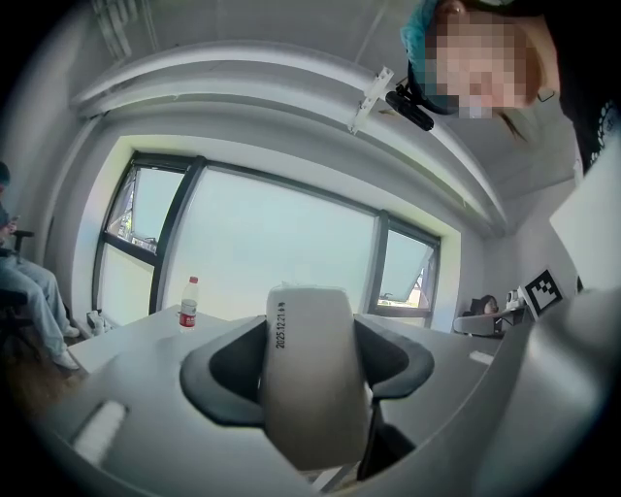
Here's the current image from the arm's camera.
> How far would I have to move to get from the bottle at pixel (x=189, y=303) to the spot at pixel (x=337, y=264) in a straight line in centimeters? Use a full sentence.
The distance separating the bottle at pixel (x=189, y=303) and the spot at pixel (x=337, y=264) is roughly 101.0 cm.
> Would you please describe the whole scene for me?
This is a wide, rounded view of a bright room with a large window area and pale pipes running along the ceiling. A bottle stands on a light table behind the gripper in the foreground. One person is seated at the left edge, and another person with a blurred face leans in at the top right.
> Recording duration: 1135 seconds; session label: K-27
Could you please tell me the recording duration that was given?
The recording duration given is 1135 seconds.
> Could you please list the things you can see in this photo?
I can see a table, a bottle with a red cap, windows, ceiling pipes, a black-and-white square marker, parts of a gripper and two people.
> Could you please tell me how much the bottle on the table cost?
I'm sorry, but I can't tell the bottle's price from this photo.
